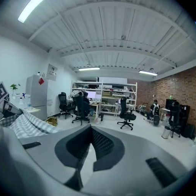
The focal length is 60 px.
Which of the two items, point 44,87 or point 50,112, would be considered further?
point 50,112

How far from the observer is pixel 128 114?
6.412 feet

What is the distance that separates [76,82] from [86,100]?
1.909 metres

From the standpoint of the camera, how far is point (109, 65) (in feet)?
10.007

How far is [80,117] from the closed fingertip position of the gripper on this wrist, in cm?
230.6

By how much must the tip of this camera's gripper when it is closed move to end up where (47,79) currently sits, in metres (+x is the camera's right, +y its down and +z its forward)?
(-1.431, -0.604, 1.157)

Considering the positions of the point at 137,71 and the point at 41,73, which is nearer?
the point at 41,73

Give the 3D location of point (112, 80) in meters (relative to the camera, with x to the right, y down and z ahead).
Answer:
(1.382, -1.692, 5.475)

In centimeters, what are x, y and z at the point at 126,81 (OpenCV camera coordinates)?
(285.9, -169.9, 547.6)

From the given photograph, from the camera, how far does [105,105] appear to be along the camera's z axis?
10.614ft

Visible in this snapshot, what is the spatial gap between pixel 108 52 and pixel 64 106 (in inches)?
111.88

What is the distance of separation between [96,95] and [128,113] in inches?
62.04

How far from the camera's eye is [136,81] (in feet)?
16.672

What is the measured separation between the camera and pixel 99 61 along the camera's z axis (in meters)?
2.732

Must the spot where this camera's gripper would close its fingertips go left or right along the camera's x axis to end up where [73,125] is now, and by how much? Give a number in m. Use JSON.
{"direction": "left", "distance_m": 0.802}

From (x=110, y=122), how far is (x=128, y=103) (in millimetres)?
1706

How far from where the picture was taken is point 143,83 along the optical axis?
13.995 ft

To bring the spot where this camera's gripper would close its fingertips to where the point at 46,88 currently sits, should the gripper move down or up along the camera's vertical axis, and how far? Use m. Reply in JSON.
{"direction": "up", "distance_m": 0.340}

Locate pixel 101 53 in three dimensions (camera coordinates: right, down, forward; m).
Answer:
(0.179, -1.864, 2.066)

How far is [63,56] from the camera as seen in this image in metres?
1.878

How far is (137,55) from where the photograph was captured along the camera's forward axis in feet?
6.062

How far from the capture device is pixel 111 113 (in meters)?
3.032

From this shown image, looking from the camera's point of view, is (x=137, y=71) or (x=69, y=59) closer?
(x=69, y=59)

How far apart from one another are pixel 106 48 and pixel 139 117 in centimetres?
378.8

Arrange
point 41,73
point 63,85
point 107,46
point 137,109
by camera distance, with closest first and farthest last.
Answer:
point 41,73 < point 107,46 < point 63,85 < point 137,109

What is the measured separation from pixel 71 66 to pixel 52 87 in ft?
6.885

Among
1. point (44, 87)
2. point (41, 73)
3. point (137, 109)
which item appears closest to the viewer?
point (44, 87)
